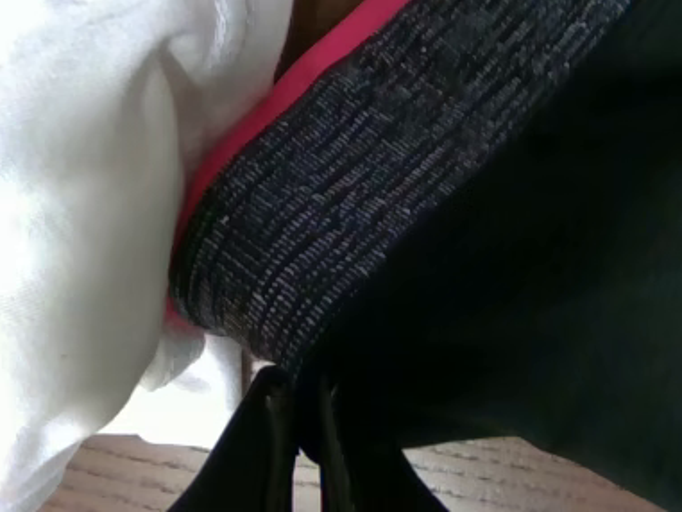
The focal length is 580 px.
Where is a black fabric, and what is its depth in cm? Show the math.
Pixel: (403, 119)
Edges: (391, 23), (512, 137)
Size in pixels = sqrt((512 - 391)^2 + (137 - 23)^2) = 166 px
Physical size: about 3.9 cm
Distance = focal length * physical size / size in pixels = 580 * 3.9 / 166 = 13.6 cm
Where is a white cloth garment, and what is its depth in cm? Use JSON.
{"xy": [9, 22], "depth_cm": 9.8}
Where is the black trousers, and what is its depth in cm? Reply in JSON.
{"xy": [618, 314], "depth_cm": 15.8}
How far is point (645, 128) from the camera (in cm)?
15.4
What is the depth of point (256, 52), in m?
0.122
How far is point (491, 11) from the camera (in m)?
0.131
